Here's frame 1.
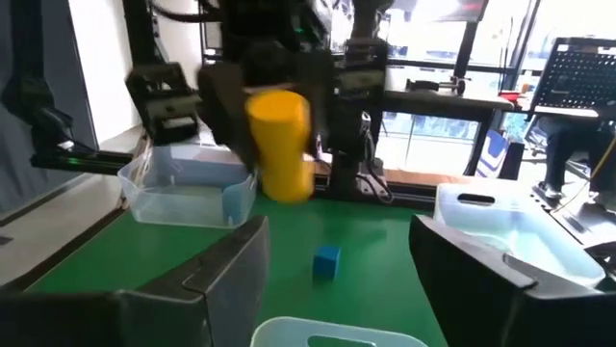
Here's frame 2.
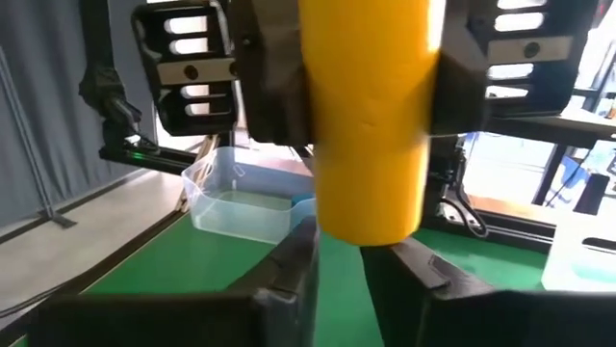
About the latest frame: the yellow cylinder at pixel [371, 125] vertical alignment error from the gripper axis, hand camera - 1.7 inches up
